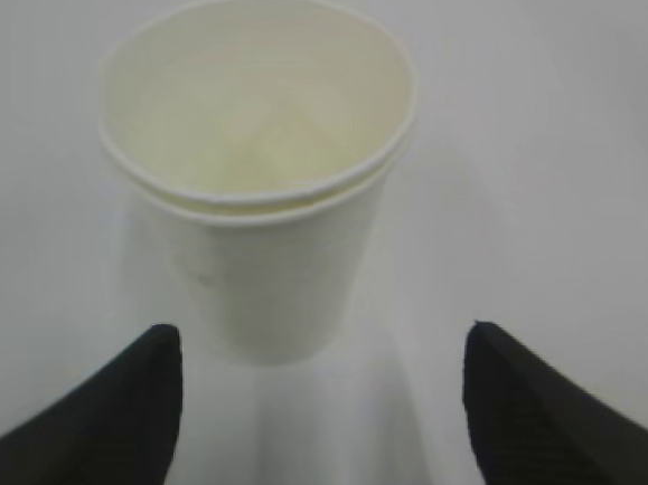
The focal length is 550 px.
is the spot at pixel x=487, y=88 behind the spot at pixel x=324, y=138 depth-wise
Return a boolean.
Answer:
true
What's the depth to the spot at pixel x=132, y=325? Roughly is fine.
Answer:
I'd estimate 0.17 m.
From where this photo was taken, how far away is the paper cup located at x=259, y=183? Roughly is fine.
Answer:
0.18 m or so.
Give me the range from the camera to the spot at pixel x=349, y=284. Roughly is fine.
Answer:
Somewhere near 0.18 m.
What's the distance from my viewpoint to the spot at pixel x=240, y=456? Roughly is fine.
Answer:
0.15 m or so.
